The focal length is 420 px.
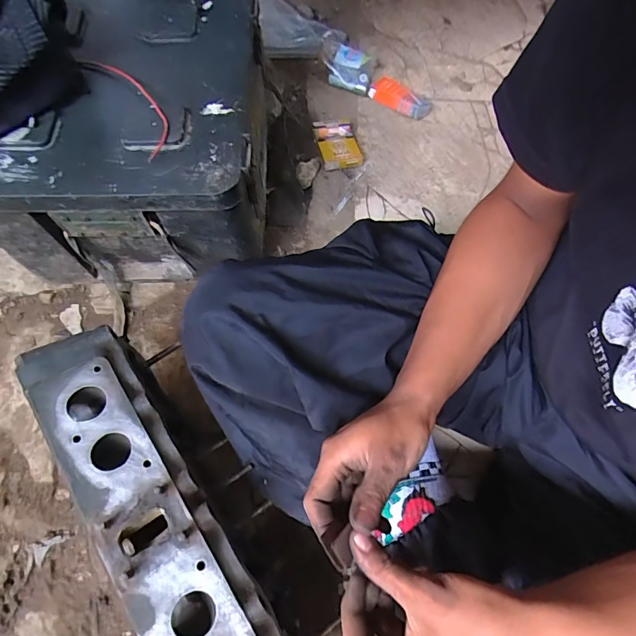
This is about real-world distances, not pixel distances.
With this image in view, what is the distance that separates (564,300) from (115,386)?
440 mm

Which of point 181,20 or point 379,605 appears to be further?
point 181,20

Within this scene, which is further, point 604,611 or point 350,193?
point 350,193

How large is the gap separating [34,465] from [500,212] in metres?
0.653

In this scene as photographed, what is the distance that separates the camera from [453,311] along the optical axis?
392mm

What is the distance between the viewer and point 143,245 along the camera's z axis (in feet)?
1.978

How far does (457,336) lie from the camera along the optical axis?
0.388 metres

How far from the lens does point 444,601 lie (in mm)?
276

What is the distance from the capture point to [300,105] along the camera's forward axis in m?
0.820

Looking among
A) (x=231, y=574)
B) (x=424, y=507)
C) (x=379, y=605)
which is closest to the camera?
(x=379, y=605)

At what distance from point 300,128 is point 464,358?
590 millimetres

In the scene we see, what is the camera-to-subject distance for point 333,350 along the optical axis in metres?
0.404

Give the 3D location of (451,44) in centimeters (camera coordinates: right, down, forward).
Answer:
(27.4, -56.1, 86.9)

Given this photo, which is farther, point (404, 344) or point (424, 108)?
point (424, 108)

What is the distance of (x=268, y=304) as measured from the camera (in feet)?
1.288

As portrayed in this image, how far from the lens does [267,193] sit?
743mm

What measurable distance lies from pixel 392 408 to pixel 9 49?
529 mm

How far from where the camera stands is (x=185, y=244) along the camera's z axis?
0.567m

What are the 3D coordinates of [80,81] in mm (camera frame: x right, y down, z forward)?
(-284, -283, 506)

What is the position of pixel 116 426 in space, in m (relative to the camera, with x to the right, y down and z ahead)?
(-0.193, 0.104, 0.406)

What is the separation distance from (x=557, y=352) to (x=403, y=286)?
15.7 centimetres

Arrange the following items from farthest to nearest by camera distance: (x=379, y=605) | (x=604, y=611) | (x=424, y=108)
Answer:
1. (x=424, y=108)
2. (x=379, y=605)
3. (x=604, y=611)

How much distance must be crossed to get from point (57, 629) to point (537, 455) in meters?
0.571
